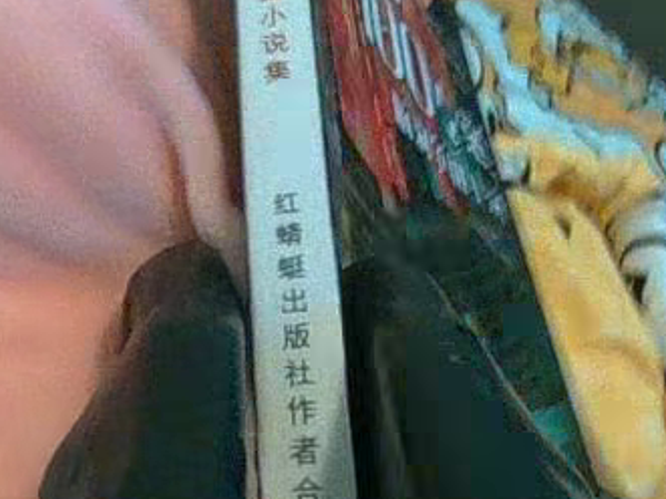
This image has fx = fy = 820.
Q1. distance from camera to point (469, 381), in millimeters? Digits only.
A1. 73

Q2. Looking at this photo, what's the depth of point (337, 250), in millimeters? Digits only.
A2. 88

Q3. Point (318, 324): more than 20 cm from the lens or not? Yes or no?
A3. No.

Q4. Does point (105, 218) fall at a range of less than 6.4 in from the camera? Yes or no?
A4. Yes.

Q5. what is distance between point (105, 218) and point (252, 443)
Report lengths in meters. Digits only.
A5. 0.041

